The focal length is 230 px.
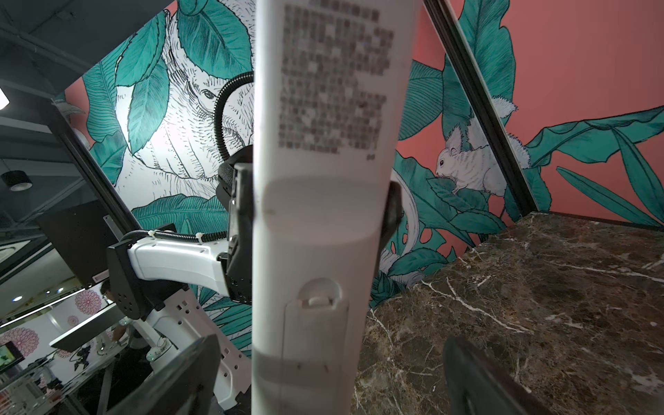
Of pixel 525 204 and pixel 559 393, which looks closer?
pixel 559 393

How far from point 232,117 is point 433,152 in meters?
0.57

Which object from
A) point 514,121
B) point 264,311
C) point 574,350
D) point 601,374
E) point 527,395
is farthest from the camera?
point 514,121

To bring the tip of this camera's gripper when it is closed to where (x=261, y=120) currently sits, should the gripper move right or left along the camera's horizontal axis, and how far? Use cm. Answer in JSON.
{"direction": "left", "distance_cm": 1.9}

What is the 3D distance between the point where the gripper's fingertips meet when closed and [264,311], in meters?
0.03

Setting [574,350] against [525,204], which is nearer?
[574,350]

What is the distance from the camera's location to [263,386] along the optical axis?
97mm

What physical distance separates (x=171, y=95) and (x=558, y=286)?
962 millimetres

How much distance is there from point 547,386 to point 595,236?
0.33 m

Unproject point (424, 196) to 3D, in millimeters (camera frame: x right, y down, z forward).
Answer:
(284, -49, 693)

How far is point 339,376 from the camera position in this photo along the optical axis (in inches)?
4.00

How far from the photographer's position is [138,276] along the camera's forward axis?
0.35m

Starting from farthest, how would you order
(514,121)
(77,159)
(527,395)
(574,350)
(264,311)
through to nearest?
1. (77,159)
2. (514,121)
3. (574,350)
4. (264,311)
5. (527,395)

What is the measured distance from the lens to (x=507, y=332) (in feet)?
1.29

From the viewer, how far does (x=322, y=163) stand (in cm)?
7.4

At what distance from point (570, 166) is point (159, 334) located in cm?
90.2

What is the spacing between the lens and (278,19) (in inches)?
2.47

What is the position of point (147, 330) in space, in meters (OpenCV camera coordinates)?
(-0.300, 0.178, 0.384)

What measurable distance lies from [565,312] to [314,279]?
1.609 feet

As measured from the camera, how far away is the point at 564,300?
1.268 feet

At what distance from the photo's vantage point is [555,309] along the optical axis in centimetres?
38.0

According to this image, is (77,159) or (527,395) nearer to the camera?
(527,395)

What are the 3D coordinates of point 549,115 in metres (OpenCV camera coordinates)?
(0.485, -0.206, 0.514)

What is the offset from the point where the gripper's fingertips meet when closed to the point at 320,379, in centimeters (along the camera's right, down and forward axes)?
(-0.3, 1.5, 0.5)

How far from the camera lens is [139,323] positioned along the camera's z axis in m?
0.38

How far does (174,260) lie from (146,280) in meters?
0.10

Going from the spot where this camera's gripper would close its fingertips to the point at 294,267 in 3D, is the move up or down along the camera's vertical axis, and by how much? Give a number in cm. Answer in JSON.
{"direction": "up", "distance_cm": 3.3}
